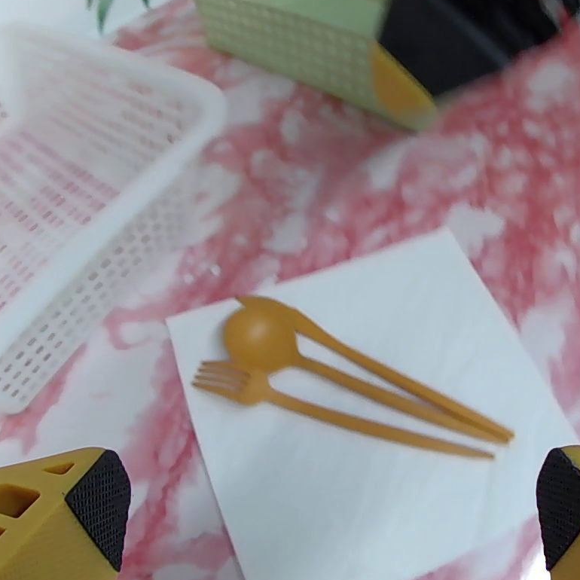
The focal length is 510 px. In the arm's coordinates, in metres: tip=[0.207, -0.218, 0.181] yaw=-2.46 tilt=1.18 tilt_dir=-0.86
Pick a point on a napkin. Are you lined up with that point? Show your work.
Napkin: at (331, 514)
Going straight down, the gripper lands at: (325, 542)
Gap right in the picture ≈ 0.003 m
Gap up in the picture ≈ 0.015 m
Picture right, in the arm's axes = (cos(yaw), sin(yaw)) = (cos(-2.46), sin(-2.46)) = (-0.777, -0.630)
Picture up, in the arm's axes = (-sin(yaw), cos(yaw)) = (0.630, -0.777)
Move = gap right × picture right + gap up × picture up = 0.003 × (-0.777, -0.630) + 0.015 × (0.630, -0.777) = (0.007, -0.014) m
Target = tip + move = (0.207, -0.218) + (0.007, -0.014) = (0.214, -0.232) m
Distance to move = √(0.007² + (-0.014)²) = 0.016 m
Lined up (within 0.02 m)? 0.016 < 0.02, so yes
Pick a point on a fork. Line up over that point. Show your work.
Fork: at (243, 386)
Going straight down, the gripper lands at: (325, 542)
Gap right in the picture ≈ -0.042 m
Gap up in the picture ≈ 0.086 m
Picture right, in the arm's axes = (cos(yaw), sin(yaw)) = (cos(-2.46), sin(-2.46)) = (-0.777, -0.630)
Picture up, in the arm's axes = (-sin(yaw), cos(yaw)) = (0.630, -0.777)
Move = gap right × picture right + gap up × picture up = -0.042 × (-0.777, -0.630) + 0.086 × (0.630, -0.777) = (0.087, -0.040) m
Target = tip + move = (0.207, -0.218) + (0.087, -0.040) = (0.294, -0.258) m
Distance to move = √(0.087² + (-0.040)²) = 0.096 m
Lined up before moving (within 0.02 m)? 0.096 ≥ 0.02, so no
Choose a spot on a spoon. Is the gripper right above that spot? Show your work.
Spoon: at (257, 338)
Going straight down, the gripper lands at: (325, 542)
Gap right in the picture ≈ -0.035 m
Gap up in the picture ≈ 0.114 m
Picture right, in the arm's axes = (cos(yaw), sin(yaw)) = (cos(-2.46), sin(-2.46)) = (-0.777, -0.630)
Picture up, in the arm's axes = (-sin(yaw), cos(yaw)) = (0.630, -0.777)
Move = gap right × picture right + gap up × picture up = -0.035 × (-0.777, -0.630) + 0.114 × (0.630, -0.777) = (0.099, -0.067) m
Target = tip + move = (0.207, -0.218) + (0.099, -0.067) = (0.306, -0.285) m
Distance to move = √(0.099² + (-0.067)²) = 0.120 m
Lined up (within 0.02 m)? 0.120 ≥ 0.02, so no
